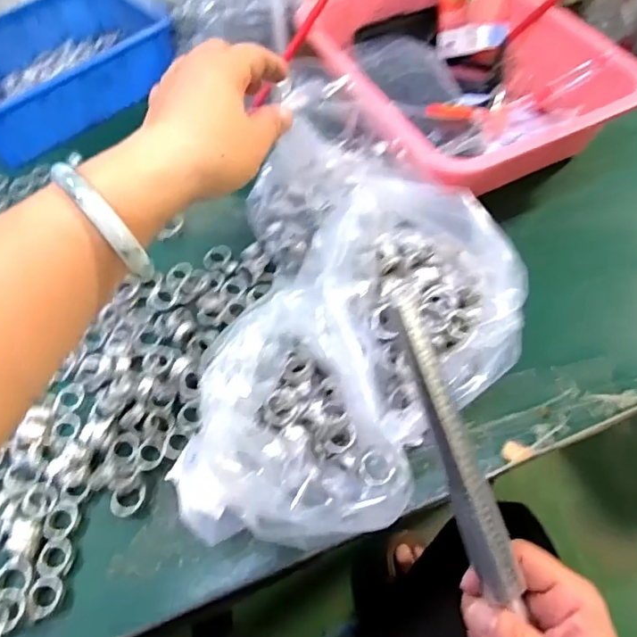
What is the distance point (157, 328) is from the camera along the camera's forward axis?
0.42m

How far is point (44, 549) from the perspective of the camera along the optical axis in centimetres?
34.0

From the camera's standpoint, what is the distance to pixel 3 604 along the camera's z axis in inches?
12.58

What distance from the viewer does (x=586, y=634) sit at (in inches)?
10.80

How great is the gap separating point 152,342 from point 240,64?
23.1 centimetres

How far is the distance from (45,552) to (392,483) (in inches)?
9.09

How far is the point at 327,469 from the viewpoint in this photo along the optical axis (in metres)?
0.35

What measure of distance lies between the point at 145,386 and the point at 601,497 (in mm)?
1003

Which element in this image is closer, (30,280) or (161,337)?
(30,280)

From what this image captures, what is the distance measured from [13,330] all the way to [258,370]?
17.9cm

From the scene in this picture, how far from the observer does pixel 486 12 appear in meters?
0.54

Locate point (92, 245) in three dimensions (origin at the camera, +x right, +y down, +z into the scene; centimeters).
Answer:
(-10.1, -3.3, 23.2)

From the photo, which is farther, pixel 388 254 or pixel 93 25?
pixel 93 25

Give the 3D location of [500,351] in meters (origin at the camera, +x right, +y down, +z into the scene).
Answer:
(0.111, 0.020, 0.322)

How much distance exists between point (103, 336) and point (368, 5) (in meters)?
0.44

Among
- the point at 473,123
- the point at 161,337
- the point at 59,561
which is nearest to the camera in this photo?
the point at 59,561

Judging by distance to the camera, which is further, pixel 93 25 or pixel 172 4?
pixel 93 25

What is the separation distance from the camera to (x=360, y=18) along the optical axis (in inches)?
22.06

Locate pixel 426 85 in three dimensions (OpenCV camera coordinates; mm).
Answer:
(108, -233, 522)

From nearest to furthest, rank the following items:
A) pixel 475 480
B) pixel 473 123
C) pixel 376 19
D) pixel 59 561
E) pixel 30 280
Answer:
pixel 30 280
pixel 475 480
pixel 59 561
pixel 473 123
pixel 376 19

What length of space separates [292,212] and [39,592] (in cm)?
32.1

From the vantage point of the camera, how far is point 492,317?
32.3 centimetres

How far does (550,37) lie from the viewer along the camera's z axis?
515 millimetres
